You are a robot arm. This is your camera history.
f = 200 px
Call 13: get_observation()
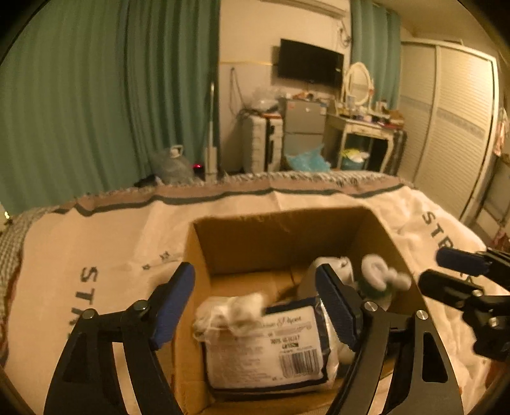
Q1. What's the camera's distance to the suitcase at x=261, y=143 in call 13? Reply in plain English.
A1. Depth: 1.56 metres.

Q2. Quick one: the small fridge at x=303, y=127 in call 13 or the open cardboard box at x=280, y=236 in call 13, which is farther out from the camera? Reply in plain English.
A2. The small fridge is farther.

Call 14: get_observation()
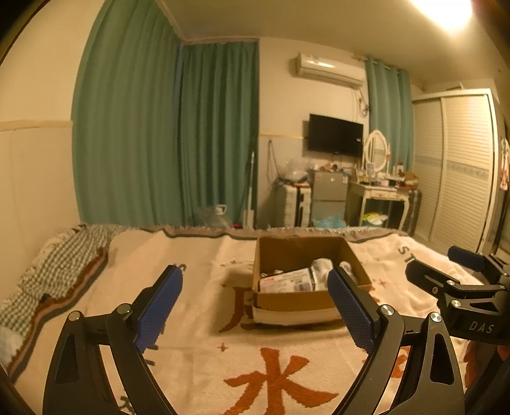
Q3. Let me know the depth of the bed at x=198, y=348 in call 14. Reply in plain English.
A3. Approximately 0.29 metres.

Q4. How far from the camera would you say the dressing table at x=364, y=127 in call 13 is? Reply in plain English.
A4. It's 1.57 metres away.

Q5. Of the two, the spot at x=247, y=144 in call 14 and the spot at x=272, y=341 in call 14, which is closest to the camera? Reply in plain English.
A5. The spot at x=272, y=341 in call 14.

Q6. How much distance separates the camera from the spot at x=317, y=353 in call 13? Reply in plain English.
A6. Estimated at 0.12 metres.

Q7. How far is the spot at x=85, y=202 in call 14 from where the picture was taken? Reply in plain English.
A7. Close to 0.74 metres.

